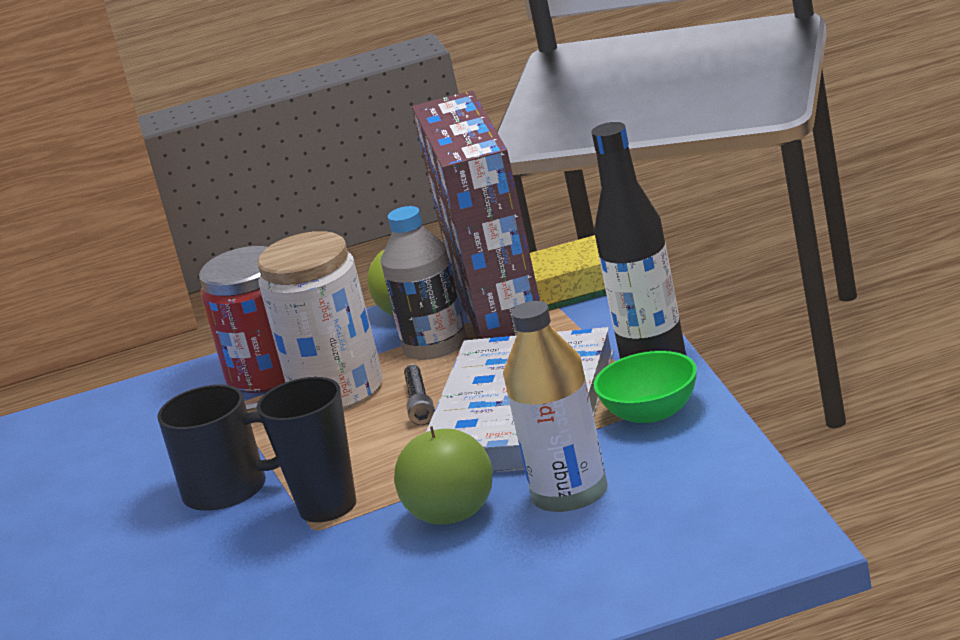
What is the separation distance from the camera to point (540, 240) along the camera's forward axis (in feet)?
13.410

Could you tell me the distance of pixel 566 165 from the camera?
3206 millimetres

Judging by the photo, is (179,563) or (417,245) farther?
(417,245)

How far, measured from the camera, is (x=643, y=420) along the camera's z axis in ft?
6.807

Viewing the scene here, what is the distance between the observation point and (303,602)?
76.67 inches

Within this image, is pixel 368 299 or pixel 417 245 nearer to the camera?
pixel 417 245

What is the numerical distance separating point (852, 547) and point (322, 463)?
45.5cm

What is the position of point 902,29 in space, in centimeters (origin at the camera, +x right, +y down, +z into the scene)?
(80.8, -55.6, 461.2)

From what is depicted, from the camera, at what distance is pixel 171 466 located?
7.232 ft

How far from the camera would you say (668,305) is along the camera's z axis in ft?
7.040

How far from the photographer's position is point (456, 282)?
7.779ft

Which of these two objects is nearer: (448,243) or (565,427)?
(565,427)

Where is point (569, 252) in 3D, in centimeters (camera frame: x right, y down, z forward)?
(8.7, -6.6, 235.1)

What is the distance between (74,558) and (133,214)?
1.902m

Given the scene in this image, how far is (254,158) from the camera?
13.508 ft

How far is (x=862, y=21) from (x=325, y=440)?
2.897 metres

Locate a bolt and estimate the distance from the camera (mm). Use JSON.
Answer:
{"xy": [417, 397], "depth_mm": 2169}

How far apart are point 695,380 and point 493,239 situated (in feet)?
0.840
